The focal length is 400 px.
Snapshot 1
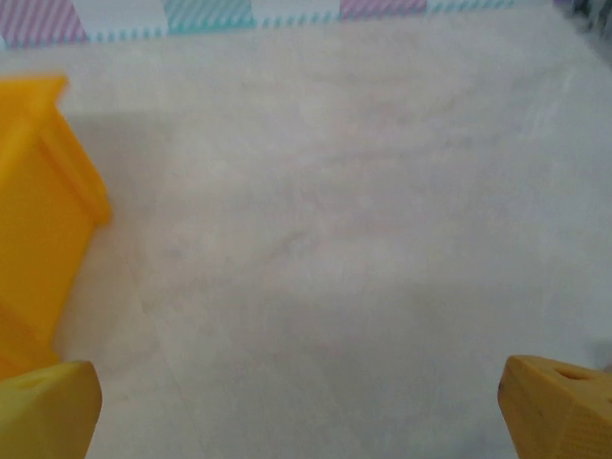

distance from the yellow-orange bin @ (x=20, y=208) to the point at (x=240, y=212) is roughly 4.3 inches
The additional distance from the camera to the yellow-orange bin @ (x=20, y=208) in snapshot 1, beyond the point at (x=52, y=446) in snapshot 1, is 3.5 inches.
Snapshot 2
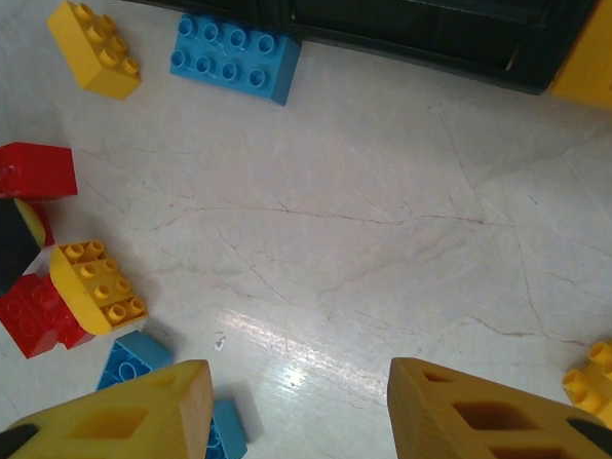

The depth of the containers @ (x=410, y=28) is 6.1 inches.
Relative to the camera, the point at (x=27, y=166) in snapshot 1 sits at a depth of 6.7 inches.
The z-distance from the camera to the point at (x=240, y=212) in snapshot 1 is 9.4 inches.
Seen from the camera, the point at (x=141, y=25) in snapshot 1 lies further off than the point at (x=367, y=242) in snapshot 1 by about 7.2 inches.
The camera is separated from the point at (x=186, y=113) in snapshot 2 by 9.3 inches.
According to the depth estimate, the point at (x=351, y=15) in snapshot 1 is 16.2 inches from the camera.
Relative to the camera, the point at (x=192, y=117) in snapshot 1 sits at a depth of 11.7 inches.
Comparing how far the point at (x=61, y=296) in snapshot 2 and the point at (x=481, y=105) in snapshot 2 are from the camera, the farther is the point at (x=61, y=296) in snapshot 2.
